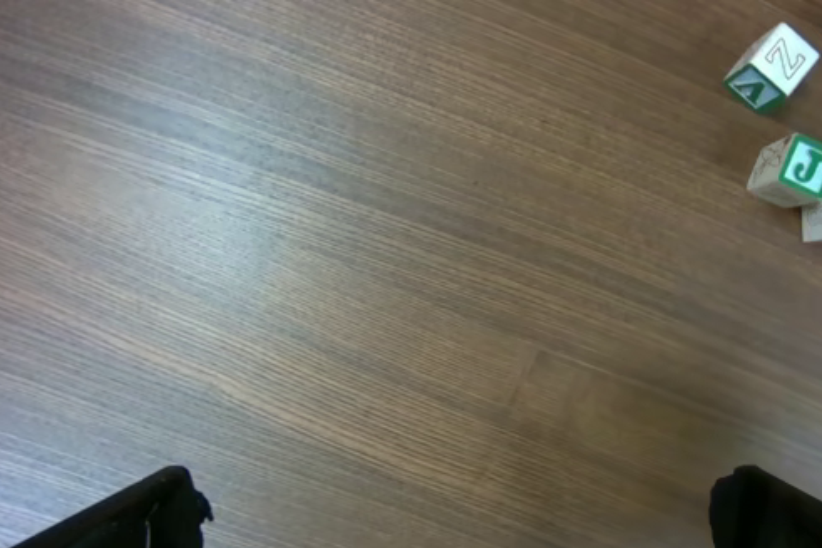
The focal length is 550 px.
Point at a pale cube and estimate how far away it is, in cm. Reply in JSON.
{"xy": [770, 69], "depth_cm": 30.4}
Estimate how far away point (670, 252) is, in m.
0.332
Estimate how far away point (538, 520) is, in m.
0.326
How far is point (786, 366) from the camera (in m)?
0.338
